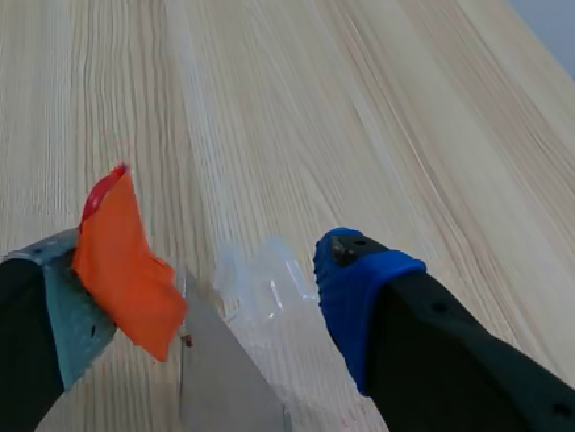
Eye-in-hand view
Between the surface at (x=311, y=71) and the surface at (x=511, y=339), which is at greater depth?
The surface at (x=311, y=71)
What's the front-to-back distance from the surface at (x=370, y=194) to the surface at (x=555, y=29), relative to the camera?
0.309 m
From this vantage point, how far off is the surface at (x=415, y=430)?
0.102 m
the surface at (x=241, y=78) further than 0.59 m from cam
No
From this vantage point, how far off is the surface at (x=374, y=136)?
0.409 m
